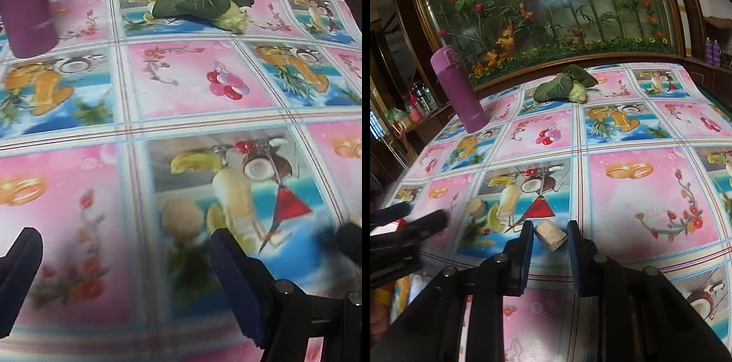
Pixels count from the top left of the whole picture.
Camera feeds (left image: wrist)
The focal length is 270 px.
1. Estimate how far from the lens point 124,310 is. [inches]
5.4 in
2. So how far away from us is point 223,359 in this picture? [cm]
12.7 cm
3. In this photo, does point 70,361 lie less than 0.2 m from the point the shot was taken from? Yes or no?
yes
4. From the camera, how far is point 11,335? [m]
0.116 m
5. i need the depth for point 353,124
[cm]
24.2 cm
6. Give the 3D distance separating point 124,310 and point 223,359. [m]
0.063 m
